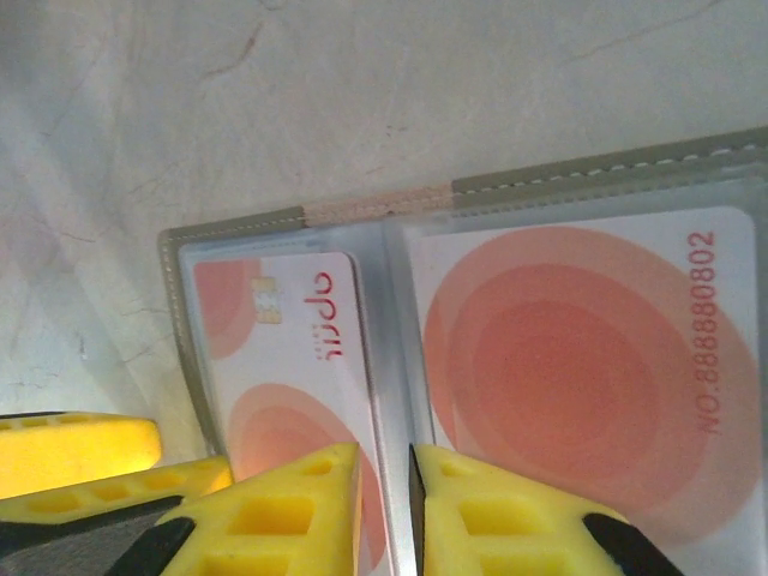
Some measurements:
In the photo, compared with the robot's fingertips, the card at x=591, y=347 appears higher.
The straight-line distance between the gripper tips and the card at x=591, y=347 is 4.5 cm.
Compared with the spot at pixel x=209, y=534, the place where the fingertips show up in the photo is higher.
